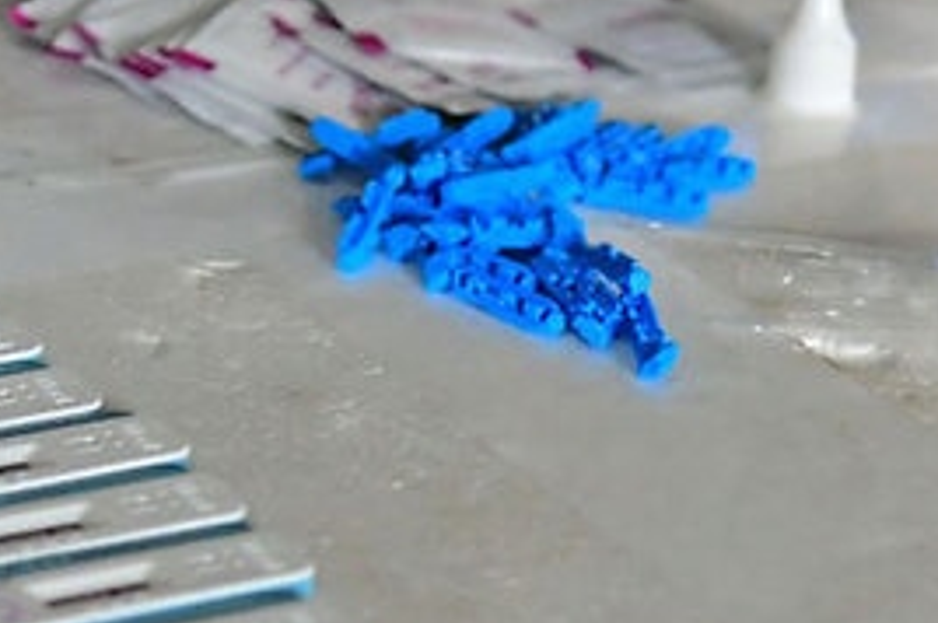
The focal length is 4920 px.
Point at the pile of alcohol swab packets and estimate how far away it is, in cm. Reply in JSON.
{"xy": [355, 15], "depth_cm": 126.4}
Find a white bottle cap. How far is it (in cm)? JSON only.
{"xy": [813, 61], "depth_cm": 125.0}
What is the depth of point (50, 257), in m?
1.133
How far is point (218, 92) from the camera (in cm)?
122.5
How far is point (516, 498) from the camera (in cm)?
104.1
